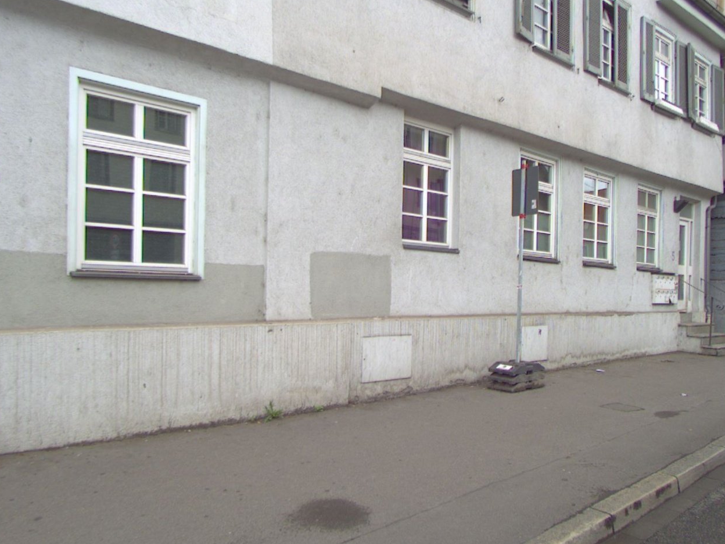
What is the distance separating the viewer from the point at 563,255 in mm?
9816

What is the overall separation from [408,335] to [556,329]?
3444mm

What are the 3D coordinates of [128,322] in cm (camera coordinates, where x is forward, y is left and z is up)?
(514, 210, -44)

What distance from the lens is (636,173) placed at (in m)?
11.5

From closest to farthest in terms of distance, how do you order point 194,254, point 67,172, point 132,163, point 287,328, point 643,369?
point 67,172 → point 132,163 → point 194,254 → point 287,328 → point 643,369

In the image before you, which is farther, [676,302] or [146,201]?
[676,302]

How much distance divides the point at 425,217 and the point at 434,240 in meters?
0.34

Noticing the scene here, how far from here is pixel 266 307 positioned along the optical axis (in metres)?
6.05

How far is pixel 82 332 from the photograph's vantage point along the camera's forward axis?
4.75 m

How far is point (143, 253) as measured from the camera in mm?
5308

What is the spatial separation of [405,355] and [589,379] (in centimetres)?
314

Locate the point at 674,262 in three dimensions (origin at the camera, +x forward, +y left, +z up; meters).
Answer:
(12.58, -6.76, 0.19)

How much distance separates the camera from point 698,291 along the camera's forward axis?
44.8ft

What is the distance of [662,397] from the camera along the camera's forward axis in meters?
7.32

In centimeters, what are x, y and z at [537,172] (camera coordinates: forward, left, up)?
(945, -283, 155)

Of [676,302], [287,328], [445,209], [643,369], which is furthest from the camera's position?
[676,302]

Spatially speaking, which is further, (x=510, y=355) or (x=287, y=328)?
(x=510, y=355)

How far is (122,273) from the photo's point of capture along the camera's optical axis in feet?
16.6

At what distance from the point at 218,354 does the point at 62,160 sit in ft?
6.96

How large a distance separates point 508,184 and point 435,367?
9.92ft

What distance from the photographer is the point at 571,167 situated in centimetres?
999

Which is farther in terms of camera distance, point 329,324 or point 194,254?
point 329,324

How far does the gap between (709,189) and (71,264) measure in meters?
13.8
